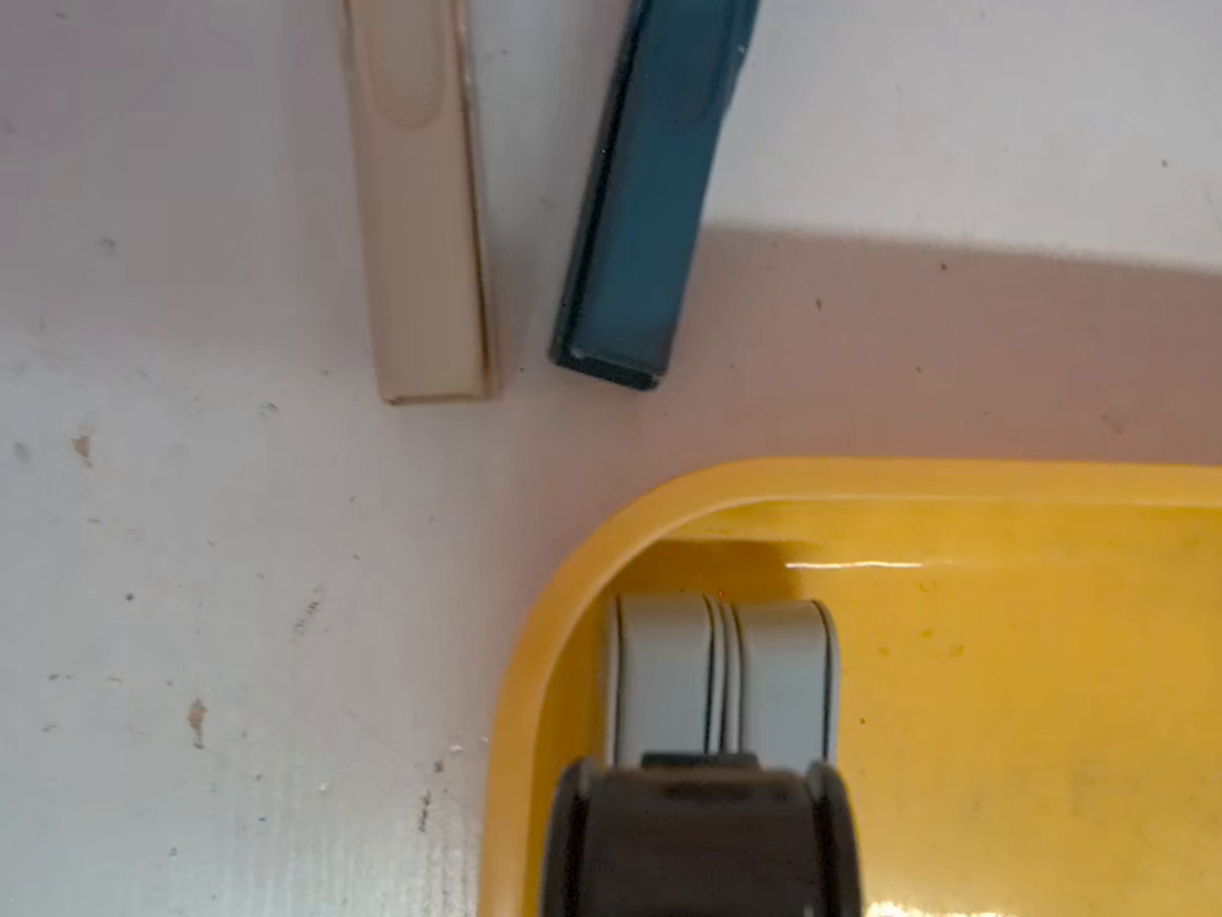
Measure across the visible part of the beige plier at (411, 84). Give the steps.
True size ≈ 2.2 cm
Edges: (348, 89), (465, 80)
Size in the image = √((465 - 348)² + (89 - 80)²) = 117 px
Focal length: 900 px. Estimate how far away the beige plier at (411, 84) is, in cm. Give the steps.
Depth = focal length · true size / size in the image = 900 · 2.2 / 117 = 16.9 cm
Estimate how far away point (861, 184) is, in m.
0.225
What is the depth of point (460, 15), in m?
0.175
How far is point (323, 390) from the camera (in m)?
0.206
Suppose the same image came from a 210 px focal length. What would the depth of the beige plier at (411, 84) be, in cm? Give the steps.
Depth = focal length · true size / size in the image = 210 · 2.2 / 117 = 3.9 cm
